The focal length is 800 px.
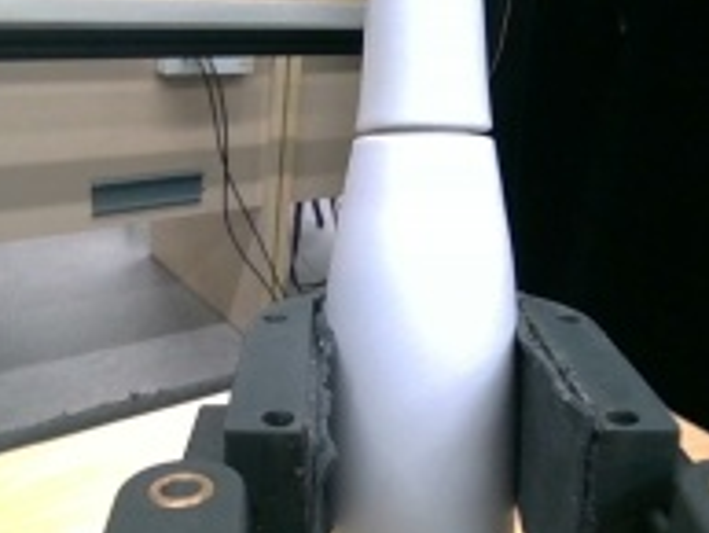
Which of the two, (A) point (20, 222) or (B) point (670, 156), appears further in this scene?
(A) point (20, 222)

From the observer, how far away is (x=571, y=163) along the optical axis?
4.694 feet

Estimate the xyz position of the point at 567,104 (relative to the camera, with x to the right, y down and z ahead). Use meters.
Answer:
(0.368, -0.278, 1.413)

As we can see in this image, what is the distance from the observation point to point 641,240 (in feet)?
4.355

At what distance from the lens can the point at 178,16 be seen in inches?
44.38

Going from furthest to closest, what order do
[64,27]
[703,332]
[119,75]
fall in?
[119,75] > [703,332] > [64,27]

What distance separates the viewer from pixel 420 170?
97 millimetres

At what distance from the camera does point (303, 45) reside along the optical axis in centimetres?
120.6

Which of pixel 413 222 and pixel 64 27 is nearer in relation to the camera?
pixel 413 222

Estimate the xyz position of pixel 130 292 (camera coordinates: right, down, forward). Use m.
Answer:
(-0.557, 0.065, 1.965)

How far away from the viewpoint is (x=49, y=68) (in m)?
1.287

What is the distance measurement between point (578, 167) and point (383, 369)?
1.391m

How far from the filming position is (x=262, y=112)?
60.98 inches

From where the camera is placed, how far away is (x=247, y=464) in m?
0.074

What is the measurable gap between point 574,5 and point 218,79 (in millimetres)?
628

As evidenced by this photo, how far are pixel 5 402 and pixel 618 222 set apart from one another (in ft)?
3.797

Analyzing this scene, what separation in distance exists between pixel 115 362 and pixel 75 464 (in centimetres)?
132.3

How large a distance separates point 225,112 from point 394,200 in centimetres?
145.5

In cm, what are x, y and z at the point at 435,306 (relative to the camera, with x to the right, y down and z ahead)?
(0.9, 0.5, 9.4)

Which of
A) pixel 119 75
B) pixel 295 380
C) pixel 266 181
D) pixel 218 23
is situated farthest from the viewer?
pixel 266 181

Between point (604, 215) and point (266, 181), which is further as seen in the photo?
point (266, 181)

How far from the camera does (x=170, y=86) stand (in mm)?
1420

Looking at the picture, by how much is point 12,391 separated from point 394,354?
1582 mm
